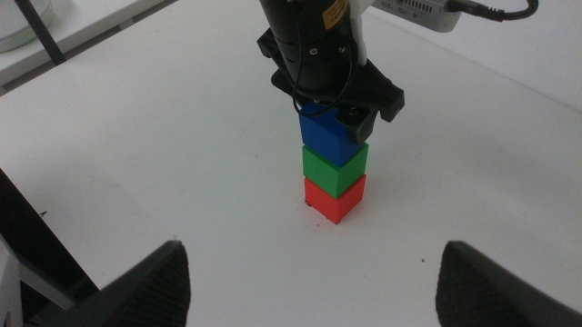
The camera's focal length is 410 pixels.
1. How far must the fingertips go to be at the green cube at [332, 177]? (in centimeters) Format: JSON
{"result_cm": 30.5}
